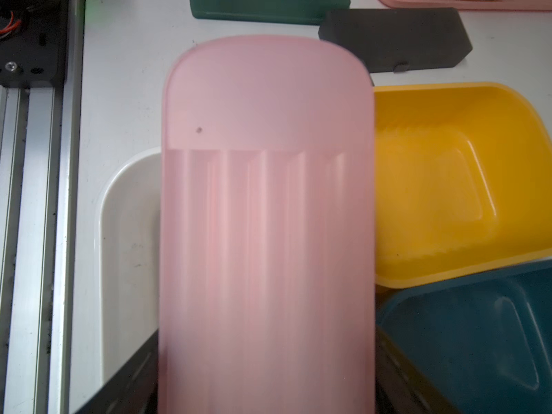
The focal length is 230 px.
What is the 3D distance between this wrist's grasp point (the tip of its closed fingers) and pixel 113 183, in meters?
0.139

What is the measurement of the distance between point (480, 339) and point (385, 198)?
16.4cm

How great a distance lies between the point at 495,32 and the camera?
1.221 feet

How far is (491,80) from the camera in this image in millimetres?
346

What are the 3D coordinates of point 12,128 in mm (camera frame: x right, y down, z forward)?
(-251, -69, 207)

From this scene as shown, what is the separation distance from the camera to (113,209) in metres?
0.157

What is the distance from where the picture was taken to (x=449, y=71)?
333 millimetres

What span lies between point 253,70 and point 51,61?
272mm

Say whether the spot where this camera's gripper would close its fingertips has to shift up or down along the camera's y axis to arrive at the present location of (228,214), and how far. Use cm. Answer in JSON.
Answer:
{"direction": "up", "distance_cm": 4.8}

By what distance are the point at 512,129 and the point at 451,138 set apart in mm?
53

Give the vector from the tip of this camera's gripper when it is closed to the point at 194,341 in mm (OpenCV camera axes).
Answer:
(-22, -10, -23)

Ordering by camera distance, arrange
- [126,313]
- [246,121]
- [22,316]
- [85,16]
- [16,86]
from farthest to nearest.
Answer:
1. [85,16]
2. [16,86]
3. [22,316]
4. [126,313]
5. [246,121]

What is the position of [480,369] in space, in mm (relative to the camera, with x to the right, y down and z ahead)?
(206, 153, 246)

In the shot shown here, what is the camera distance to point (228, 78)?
0.243 feet

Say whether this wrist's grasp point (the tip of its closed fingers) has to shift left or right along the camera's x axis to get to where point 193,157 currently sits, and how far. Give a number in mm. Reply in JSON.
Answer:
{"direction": "left", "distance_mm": 22}

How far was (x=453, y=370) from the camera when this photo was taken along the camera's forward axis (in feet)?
0.787

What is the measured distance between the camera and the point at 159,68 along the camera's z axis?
0.251 metres

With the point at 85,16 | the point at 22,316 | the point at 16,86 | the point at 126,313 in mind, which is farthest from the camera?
the point at 85,16

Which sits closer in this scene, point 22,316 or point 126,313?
point 126,313

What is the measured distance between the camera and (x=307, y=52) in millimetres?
77

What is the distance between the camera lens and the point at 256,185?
73mm

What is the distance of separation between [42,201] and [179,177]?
225 millimetres

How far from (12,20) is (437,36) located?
472mm

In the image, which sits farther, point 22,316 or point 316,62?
point 22,316

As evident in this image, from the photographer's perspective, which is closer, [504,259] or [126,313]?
[126,313]

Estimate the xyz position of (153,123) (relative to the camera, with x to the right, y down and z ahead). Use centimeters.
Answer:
(-12.9, -8.2, 23.7)

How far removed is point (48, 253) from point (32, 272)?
0.054 feet
